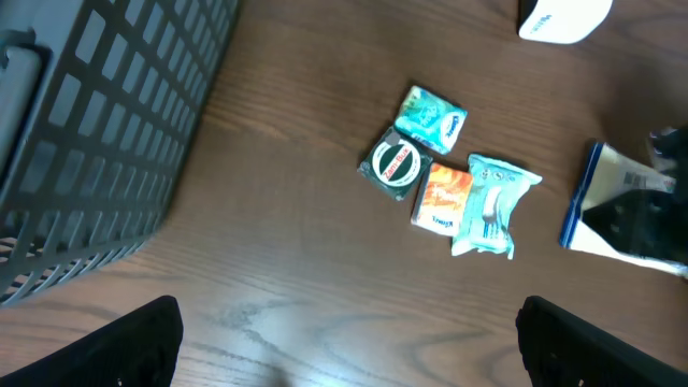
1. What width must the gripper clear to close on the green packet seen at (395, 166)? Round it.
6 cm
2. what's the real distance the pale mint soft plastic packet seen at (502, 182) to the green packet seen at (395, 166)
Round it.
13 cm
